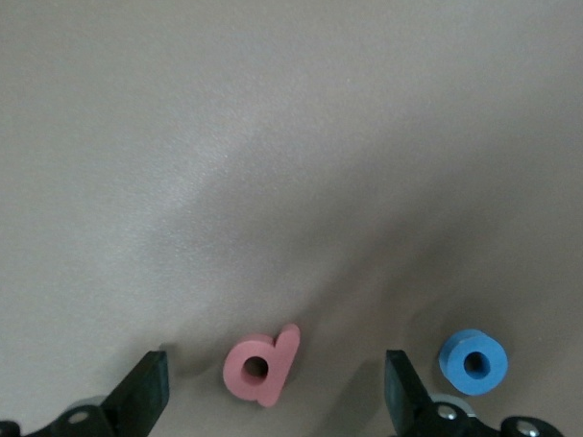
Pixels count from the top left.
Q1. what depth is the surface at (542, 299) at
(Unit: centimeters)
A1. 15.4

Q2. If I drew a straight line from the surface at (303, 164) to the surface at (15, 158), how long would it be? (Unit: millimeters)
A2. 117

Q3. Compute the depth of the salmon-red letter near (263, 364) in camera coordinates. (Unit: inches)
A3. 6.1

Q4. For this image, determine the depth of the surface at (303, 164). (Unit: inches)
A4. 6.0

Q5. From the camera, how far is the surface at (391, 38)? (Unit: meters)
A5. 0.151

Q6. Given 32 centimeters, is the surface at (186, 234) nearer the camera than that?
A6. Yes

